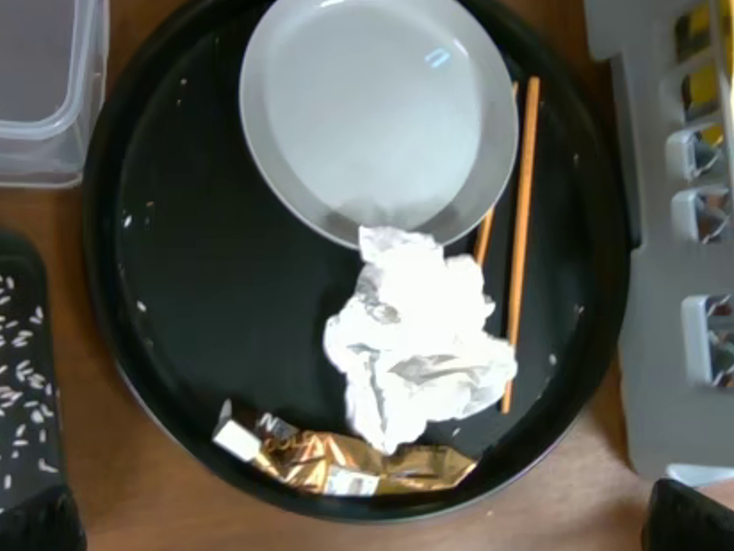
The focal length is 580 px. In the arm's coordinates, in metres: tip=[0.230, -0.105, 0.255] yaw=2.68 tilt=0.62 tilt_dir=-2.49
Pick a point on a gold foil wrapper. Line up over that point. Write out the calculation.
Gold foil wrapper: at (325, 462)
Spot straight below the gripper: (232, 403)
Gap right in the picture ≈ 0.055 m
Gap up in the picture ≈ -0.034 m
Picture right, in the arm's axes = (cos(yaw), sin(yaw)) = (cos(2.68), sin(2.68)) = (-0.895, 0.445)
Picture up, in the arm's axes = (-sin(yaw), cos(yaw)) = (-0.445, -0.895)
Move = gap right · picture right + gap up · picture up = 0.055 · (-0.895, 0.445) + (-0.034) · (-0.445, -0.895) = (-0.034, 0.055) m
New position = tip + move = (0.230, -0.105) + (-0.034, 0.055) = (0.196, -0.050) m
Distance to move = √((-0.034)² + 0.055²) = 0.065 m
Lined up to begin with (within 0.02 m)? 0.065 ≥ 0.02, so no
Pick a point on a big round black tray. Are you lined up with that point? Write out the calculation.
Big round black tray: at (221, 284)
Spot straight below the gripper: (232, 403)
Gap right in the picture ≈ -0.007 m
Gap up in the picture ≈ 0.071 m
Picture right, in the arm's axes = (cos(yaw), sin(yaw)) = (cos(2.68), sin(2.68)) = (-0.895, 0.445)
Picture up, in the arm's axes = (-sin(yaw), cos(yaw)) = (-0.445, -0.895)
Move = gap right · picture right + gap up · picture up = -0.007 · (-0.895, 0.445) + 0.071 · (-0.445, -0.895) = (-0.025, -0.067) m
New position = tip + move = (0.230, -0.105) + (-0.025, -0.067) = (0.205, -0.172) m
Distance to move = √((-0.025)² + (-0.067)²) = 0.072 m
Lined up (within 0.02 m)? 0.072 ≥ 0.02, so no
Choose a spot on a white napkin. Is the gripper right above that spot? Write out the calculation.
White napkin: at (428, 370)
Spot straight below the gripper: (232, 403)
Gap right in the picture ≈ 0.119 m
Gap up in the picture ≈ 0.021 m
Picture right, in the arm's axes = (cos(yaw), sin(yaw)) = (cos(2.68), sin(2.68)) = (-0.895, 0.445)
Picture up, in the arm's axes = (-sin(yaw), cos(yaw)) = (-0.445, -0.895)
Move = gap right · picture right + gap up · picture up = 0.119 · (-0.895, 0.445) + 0.021 · (-0.445, -0.895) = (-0.116, 0.034) m
New position = tip + move = (0.230, -0.105) + (-0.116, 0.034) = (0.114, -0.071) m
Distance to move = √((-0.116)² + 0.034²) = 0.121 m
Lined up (within 0.02 m)? 0.121 ≥ 0.02, so no
